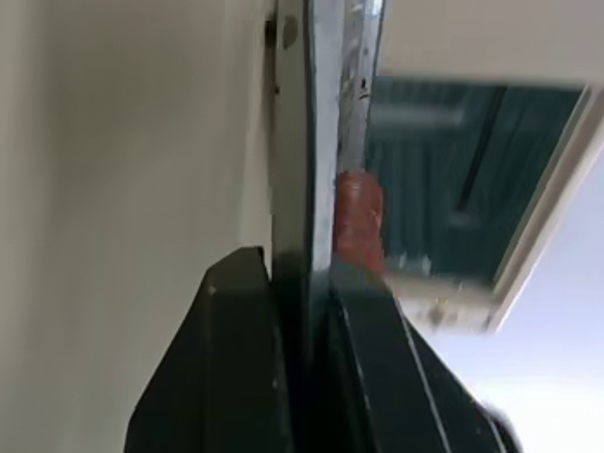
**Question:** what depth is pixel (417, 358) at
Round it. Write numbers in words.
**Answer:** Three inches.

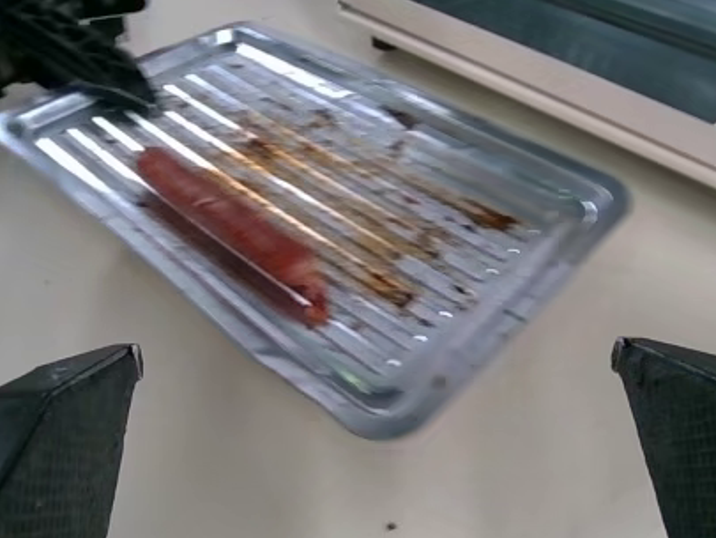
**Question:** what depth is pixel (676, 250) at
Round it. Write numbers in words.
**Answer:** Twelve inches.

